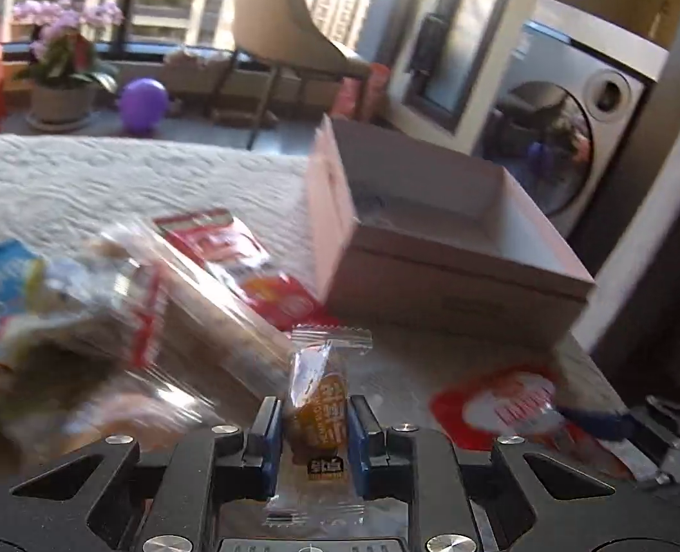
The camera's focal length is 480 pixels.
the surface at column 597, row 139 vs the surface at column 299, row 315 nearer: the surface at column 299, row 315
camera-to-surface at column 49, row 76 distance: 141.5 centimeters
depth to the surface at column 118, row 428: 16.0 centimeters
